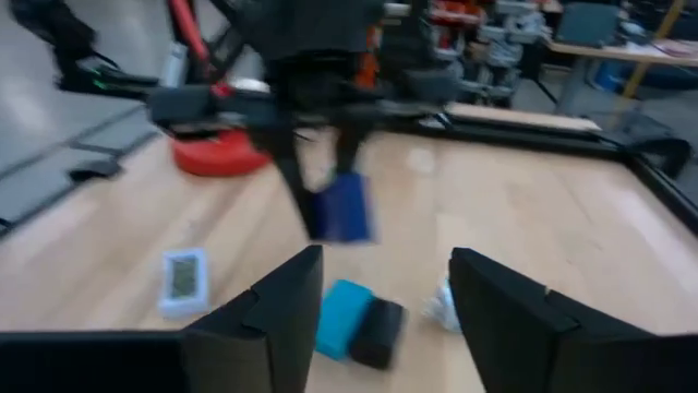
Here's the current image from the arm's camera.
The spot at 437,277: less than 14 cm from camera? Return a boolean.
Answer: False
Which object, the spot at 205,174 or the spot at 617,68, has more distance to the camera?
Answer: spot at 617,68
depth from camera for the spot at 454,52
Use cm. Leave out the unit.
Answer: 203
Does the camera see the spot at 497,271 from a shorter distance than the spot at 533,37? Return a boolean.
Answer: True
How far away from the viewer does the spot at 206,215 sit, in cm? Leave out the unit.
Answer: 39
